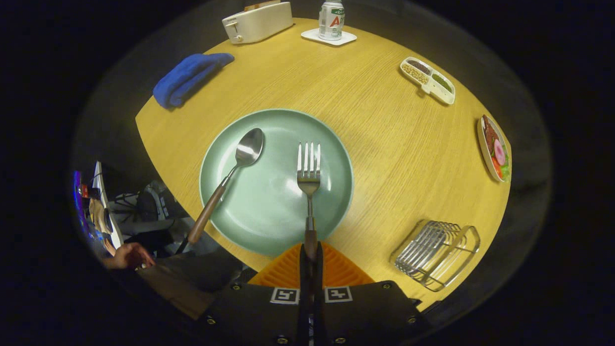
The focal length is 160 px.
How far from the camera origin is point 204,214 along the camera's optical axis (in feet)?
0.51

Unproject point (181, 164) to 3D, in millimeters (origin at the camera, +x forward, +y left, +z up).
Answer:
(221, 218, 20)

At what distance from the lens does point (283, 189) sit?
193 mm

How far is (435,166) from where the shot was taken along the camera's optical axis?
0.20 meters

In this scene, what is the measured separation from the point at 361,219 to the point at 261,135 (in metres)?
0.18

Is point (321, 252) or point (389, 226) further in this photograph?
point (389, 226)

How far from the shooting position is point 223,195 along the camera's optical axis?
19.3cm

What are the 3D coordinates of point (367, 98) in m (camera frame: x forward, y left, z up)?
(0.226, -0.095, 0.139)

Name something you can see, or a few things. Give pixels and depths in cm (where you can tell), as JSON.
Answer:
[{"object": "fork handle", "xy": [310, 241], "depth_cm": 12.1}, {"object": "dark sleeve", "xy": [189, 284]}]

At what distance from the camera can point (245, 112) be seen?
0.767 feet

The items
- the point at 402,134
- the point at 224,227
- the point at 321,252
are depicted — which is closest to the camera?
the point at 321,252

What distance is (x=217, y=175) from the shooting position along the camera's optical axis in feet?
0.64

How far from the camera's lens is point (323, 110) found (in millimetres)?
224

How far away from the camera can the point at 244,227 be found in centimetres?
18.3

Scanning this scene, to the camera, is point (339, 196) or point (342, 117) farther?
point (342, 117)

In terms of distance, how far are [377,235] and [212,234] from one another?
0.23m

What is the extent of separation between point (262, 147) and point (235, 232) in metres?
0.13

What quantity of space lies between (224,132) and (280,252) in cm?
18.4
